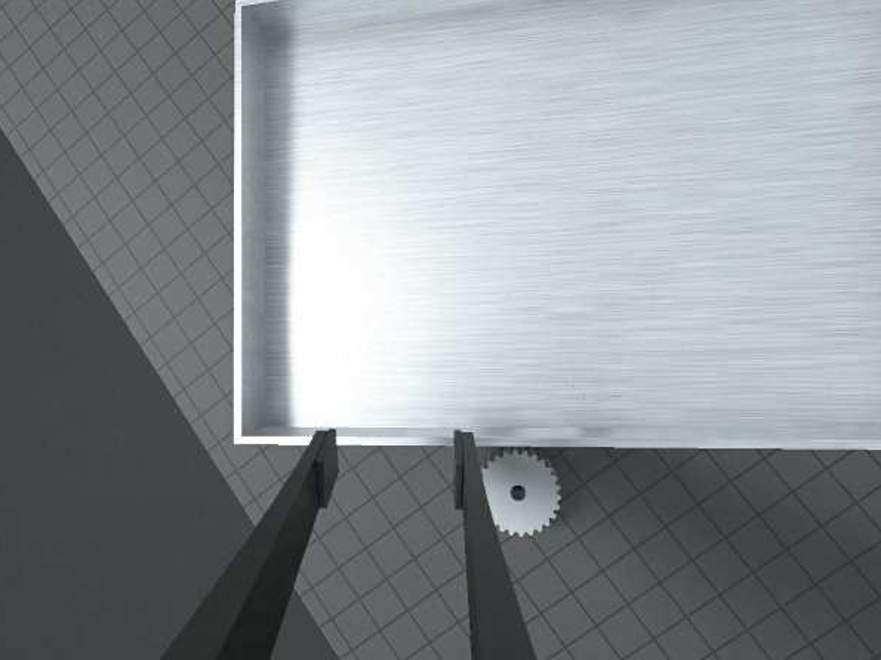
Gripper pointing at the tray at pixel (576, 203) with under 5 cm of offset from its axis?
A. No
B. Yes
A
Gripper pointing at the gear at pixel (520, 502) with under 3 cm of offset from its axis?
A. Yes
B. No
B
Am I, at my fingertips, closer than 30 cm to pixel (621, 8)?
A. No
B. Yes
B
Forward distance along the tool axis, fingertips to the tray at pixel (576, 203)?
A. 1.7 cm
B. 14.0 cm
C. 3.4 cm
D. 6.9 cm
D
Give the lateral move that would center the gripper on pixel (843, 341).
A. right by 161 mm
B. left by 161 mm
A
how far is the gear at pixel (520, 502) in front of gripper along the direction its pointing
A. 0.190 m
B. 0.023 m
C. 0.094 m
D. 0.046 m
B
